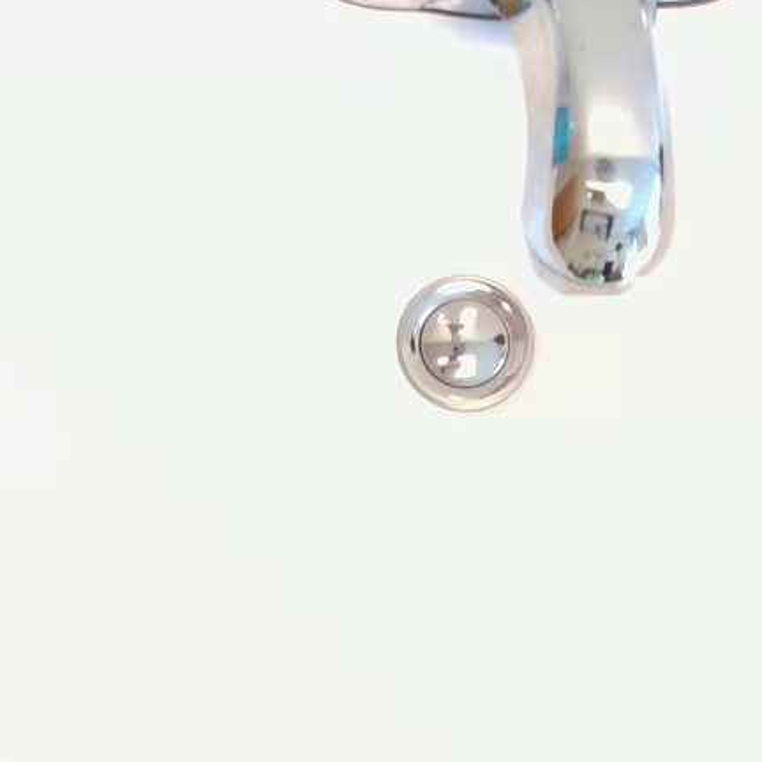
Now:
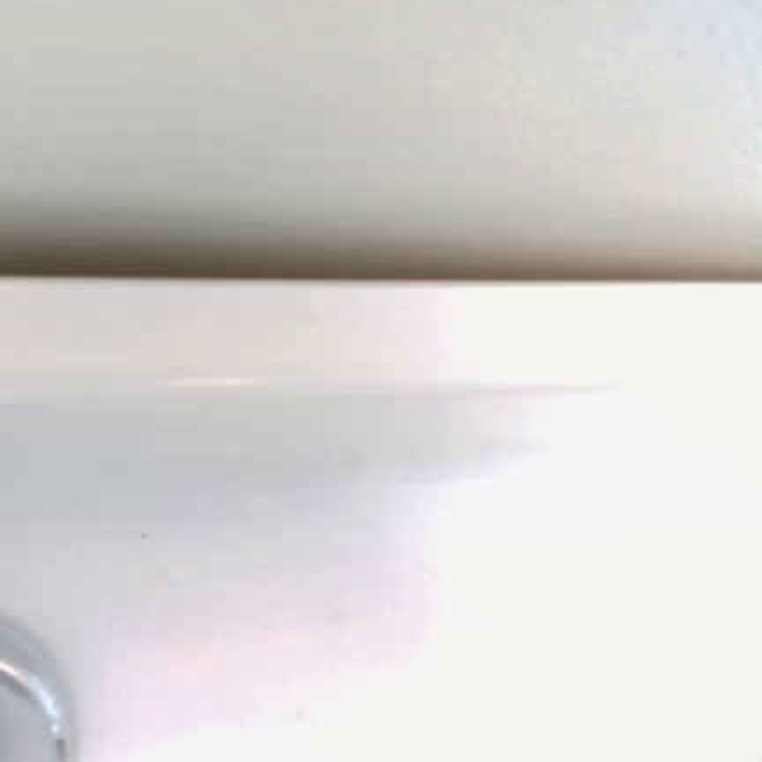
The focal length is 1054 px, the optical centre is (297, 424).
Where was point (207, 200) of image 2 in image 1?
out of view
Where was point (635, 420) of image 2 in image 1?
out of view
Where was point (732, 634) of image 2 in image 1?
out of view
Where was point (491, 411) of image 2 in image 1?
out of view
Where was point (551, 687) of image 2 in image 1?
out of view
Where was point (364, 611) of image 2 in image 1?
out of view
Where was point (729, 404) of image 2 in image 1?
out of view
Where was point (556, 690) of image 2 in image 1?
out of view
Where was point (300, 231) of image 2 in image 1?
out of view
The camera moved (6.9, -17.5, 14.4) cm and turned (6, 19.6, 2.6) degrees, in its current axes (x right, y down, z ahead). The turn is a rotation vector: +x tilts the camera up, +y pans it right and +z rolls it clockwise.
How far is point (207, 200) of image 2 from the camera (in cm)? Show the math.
Match in image 1: out of view, so can't triangulate
Estimated depth ~ 17.1 cm
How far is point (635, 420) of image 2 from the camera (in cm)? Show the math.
Match in image 1: out of view, so can't triangulate
Estimated depth ~ 20.1 cm
